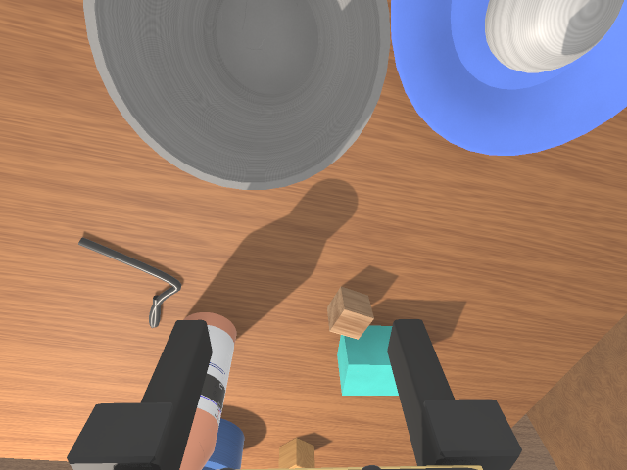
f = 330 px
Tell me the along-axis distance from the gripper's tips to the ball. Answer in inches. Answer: 3.2
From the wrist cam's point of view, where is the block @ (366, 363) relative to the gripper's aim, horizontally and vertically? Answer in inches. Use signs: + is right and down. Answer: (2.1, 5.7)
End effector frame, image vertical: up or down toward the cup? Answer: up
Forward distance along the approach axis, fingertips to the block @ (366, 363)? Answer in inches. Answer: 3.8
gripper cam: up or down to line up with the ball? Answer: up
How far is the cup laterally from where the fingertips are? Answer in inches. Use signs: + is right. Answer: -1.3
